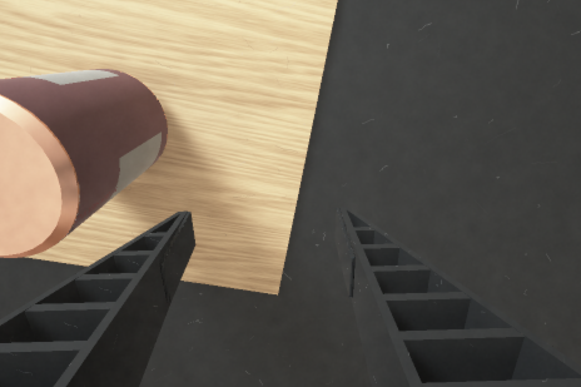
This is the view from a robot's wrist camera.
What's the horizontal offset of the can from the tool tip in this view (inches)? No need to be exact. Left 3 inches
How far off is pixel <237, 343> from the fingertips in each gripper direction (inches)? No need to be exact. Left 1 inch, down 8 inches, forward 4 inches
Is the fingertip distance to pixel <267, 383> shorter than 7 inches? (yes/no) No
Please report the up or down distance, in the wrist camera image, between the gripper's pointing line and the can. Report lengths in inches. No need to be exact. Up 1 inch
